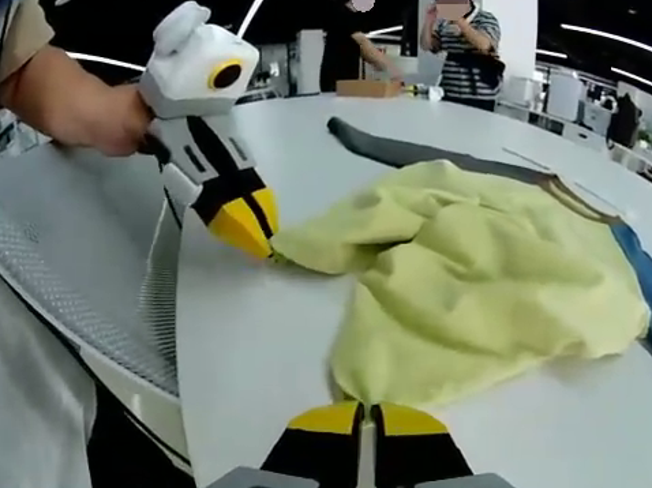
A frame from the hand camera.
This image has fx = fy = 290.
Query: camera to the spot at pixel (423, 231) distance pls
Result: Measured from the camera, the spot at pixel (423, 231) is 183 mm away.
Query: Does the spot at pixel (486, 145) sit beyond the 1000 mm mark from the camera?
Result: No
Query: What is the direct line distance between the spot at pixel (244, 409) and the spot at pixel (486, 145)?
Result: The estimated distance from the spot at pixel (486, 145) to the spot at pixel (244, 409) is 592 mm.
